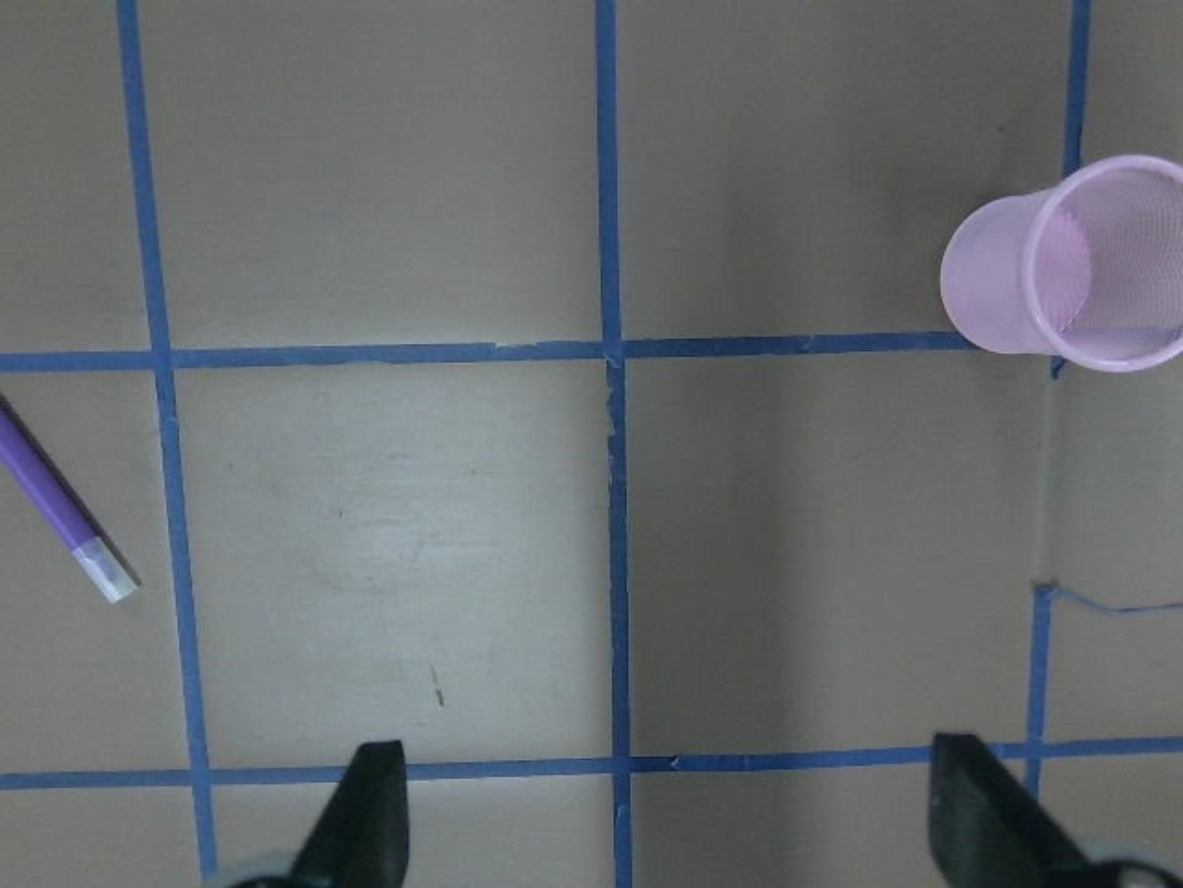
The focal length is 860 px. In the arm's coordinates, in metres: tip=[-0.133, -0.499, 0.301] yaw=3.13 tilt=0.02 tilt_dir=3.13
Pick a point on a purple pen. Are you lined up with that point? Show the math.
Purple pen: pixel (65, 504)
Spot straight below the gripper: (609, 488)
Error right in the picture ≈ -0.293 m
Error up in the picture ≈ 0.001 m
Picture right, in the arm's axes = (cos(yaw), sin(yaw)) = (cos(3.13), sin(3.13)) = (-1.000, 0.012)
Picture up, in the arm's axes = (-sin(yaw), cos(yaw)) = (-0.012, -1.000)
Move = error right × picture right + error up × picture up = -0.293 × (-1.000, 0.012) + 0.001 × (-0.012, -1.000) = (0.293, -0.005) m
Goal = tip + move = (-0.133, -0.499) + (0.293, -0.005) = (0.160, -0.504) m
Distance to move = √(0.293² + (-0.005)²) = 0.293 m
Lined up (within 0.02 m)? 0.293 ≥ 0.02, so no
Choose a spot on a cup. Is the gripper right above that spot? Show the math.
Cup: pixel (1071, 276)
Spot straight below the gripper: (609, 488)
Error right in the picture ≈ 0.244 m
Error up in the picture ≈ 0.107 m
Picture right, in the arm's axes = (cos(yaw), sin(yaw)) = (cos(3.13), sin(3.13)) = (-1.000, 0.012)
Picture up, in the arm's axes = (-sin(yaw), cos(yaw)) = (-0.012, -1.000)
Move = error right × picture right + error up × picture up = 0.244 × (-1.000, 0.012) + 0.107 × (-0.012, -1.000) = (-0.245, -0.104) m
Goal = tip + move = (-0.133, -0.499) + (-0.245, -0.104) = (-0.378, -0.603) m
Distance to move = √((-0.245)² + (-0.104)²) = 0.266 m
Lined up (within 0.02 m)? 0.266 ≥ 0.02, so no
